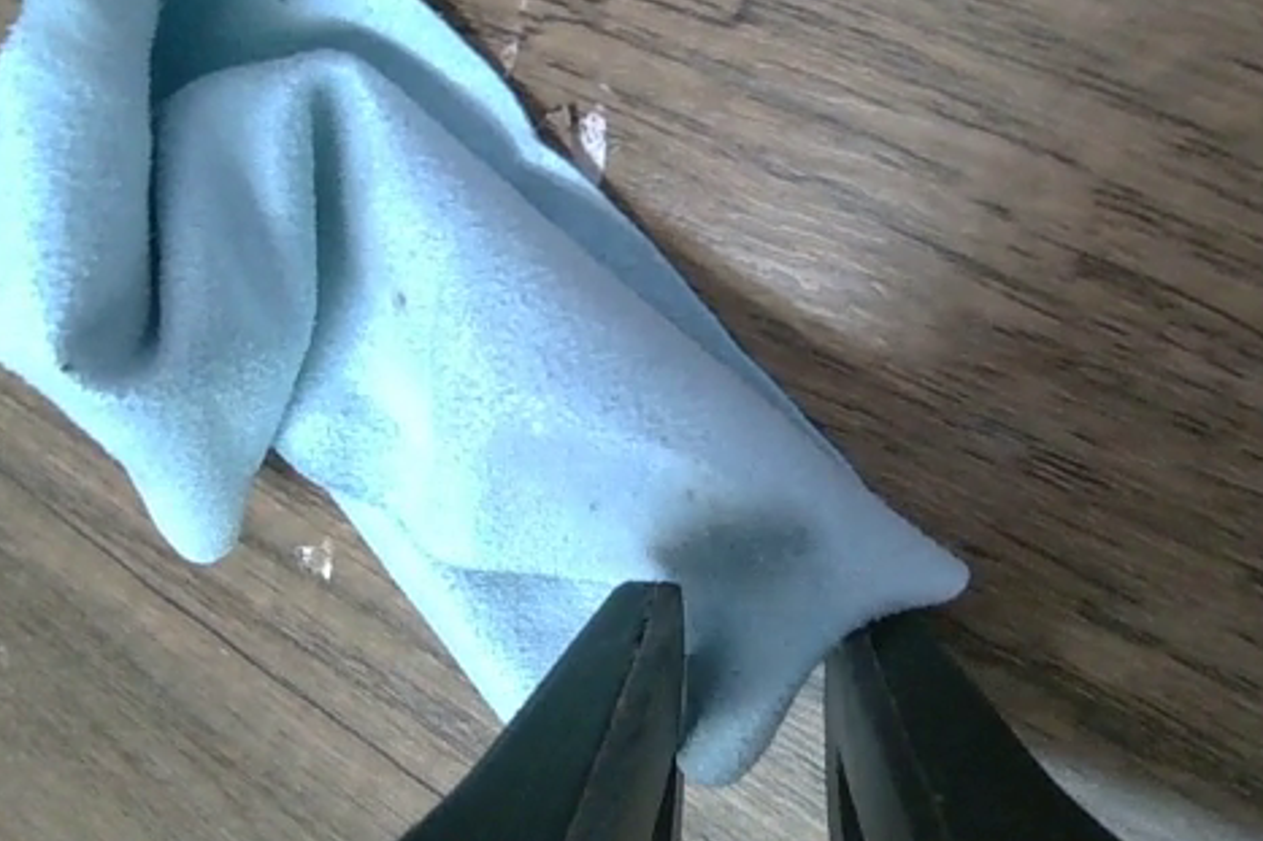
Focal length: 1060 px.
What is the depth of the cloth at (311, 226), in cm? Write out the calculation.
Physical span ~ 4.8 cm
Edge pixels: (87, 432), (488, 65)
Span in the image = sqrt((488 - 87)**2 + (432 - 65)**2) = 544 px
Distance = focal length * physical span / span in the image = 1060 * 4.8 / 544 = 9.4 cm
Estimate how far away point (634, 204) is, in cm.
9.5
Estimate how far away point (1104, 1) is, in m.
0.08
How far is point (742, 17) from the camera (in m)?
0.09
